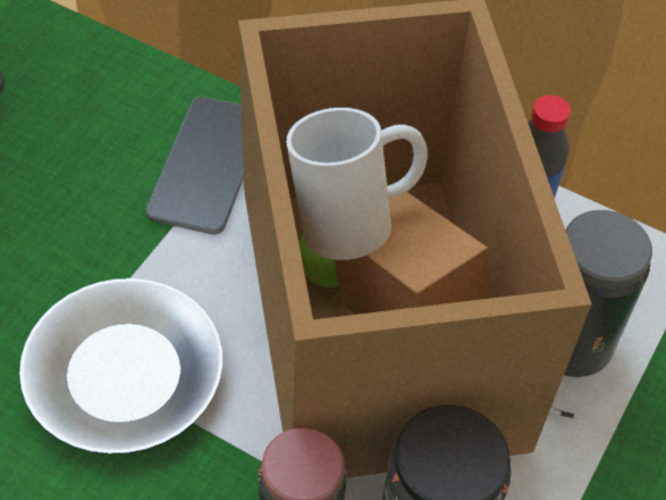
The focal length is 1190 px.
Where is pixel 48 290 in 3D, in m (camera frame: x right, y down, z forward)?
(-0.253, 0.036, 1.051)

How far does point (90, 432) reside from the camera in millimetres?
955

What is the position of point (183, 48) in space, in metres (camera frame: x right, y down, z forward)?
(-0.227, -0.305, 1.801)

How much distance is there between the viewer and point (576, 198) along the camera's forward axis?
113.5 cm

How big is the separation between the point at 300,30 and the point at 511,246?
9.36 inches

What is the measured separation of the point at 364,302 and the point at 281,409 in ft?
0.364

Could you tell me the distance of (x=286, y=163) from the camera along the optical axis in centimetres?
107.4

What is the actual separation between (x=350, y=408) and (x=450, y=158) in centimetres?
31.2

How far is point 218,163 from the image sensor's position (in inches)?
44.59

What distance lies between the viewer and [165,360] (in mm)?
1008

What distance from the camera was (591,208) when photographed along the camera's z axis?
1128mm

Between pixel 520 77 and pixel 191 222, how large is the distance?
0.569 meters

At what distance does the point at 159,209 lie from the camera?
1.097 metres

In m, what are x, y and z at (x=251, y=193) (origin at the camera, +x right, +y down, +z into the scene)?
(-0.070, -0.048, 1.026)

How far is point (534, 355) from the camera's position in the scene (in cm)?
84.2

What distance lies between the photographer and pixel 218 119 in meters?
1.165
